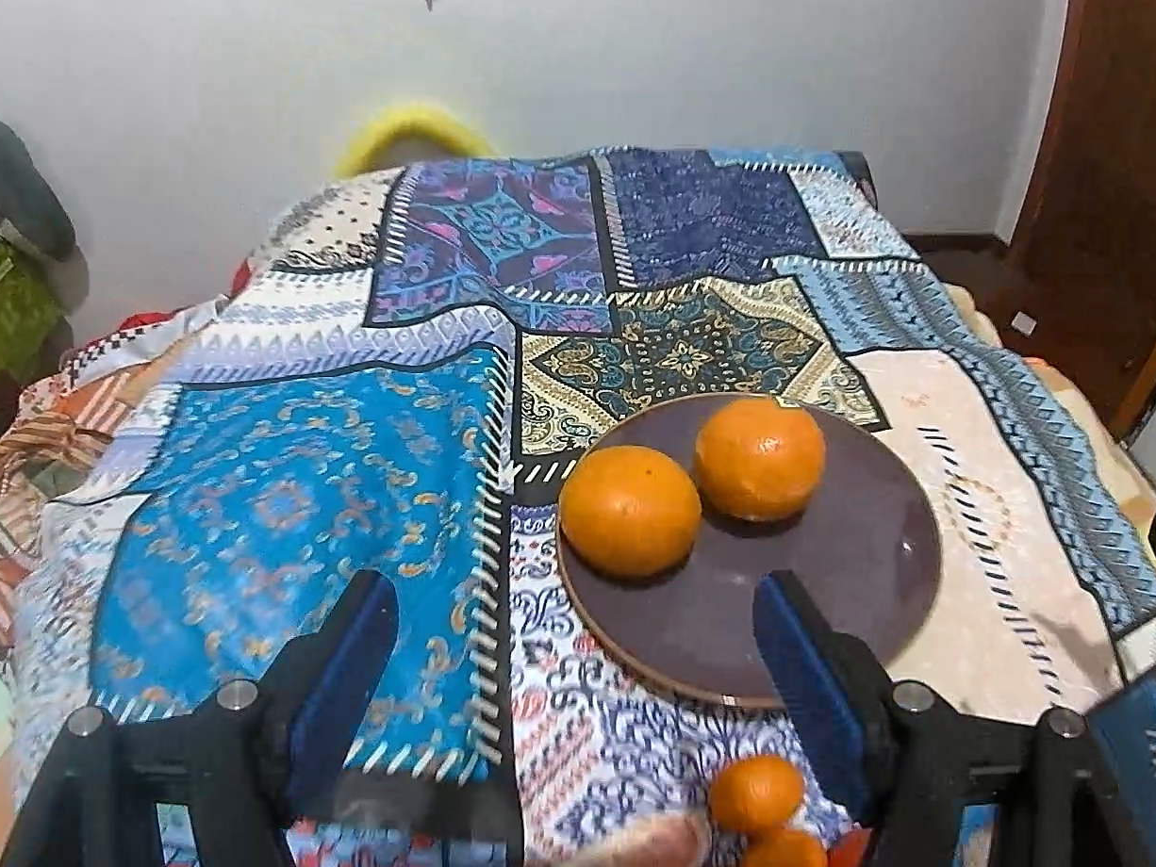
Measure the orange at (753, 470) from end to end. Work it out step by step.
Real span: about 5.9 cm
Endpoints: (738, 517), (777, 401)
Span in the image = sqrt((777 - 738)^2 + (517 - 401)^2) = 122 px
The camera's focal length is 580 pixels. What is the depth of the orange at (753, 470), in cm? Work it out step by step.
Distance = focal length * real span / span in the image = 580 * 5.9 / 122 = 28.0 cm
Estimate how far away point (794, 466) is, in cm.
26.0
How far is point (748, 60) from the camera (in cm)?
116.8
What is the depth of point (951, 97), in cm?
132.5
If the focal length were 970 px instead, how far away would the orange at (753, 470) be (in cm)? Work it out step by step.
Distance = focal length * real span / span in the image = 970 * 5.9 / 122 = 46.9 cm
